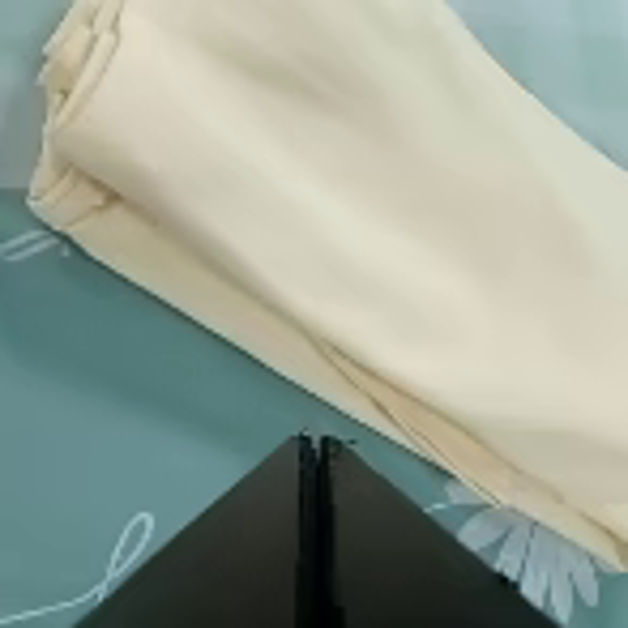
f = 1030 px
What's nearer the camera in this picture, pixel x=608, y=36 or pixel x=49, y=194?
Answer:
Pixel x=49, y=194
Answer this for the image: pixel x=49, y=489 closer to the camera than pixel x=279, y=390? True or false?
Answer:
True
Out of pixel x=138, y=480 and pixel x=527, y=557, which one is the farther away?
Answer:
Pixel x=527, y=557
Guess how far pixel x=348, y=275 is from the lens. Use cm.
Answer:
37.0 cm
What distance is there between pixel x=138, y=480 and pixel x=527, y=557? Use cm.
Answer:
18.7 cm
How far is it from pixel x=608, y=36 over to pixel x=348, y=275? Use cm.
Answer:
24.5 cm
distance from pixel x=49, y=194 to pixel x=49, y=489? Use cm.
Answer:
9.5 cm
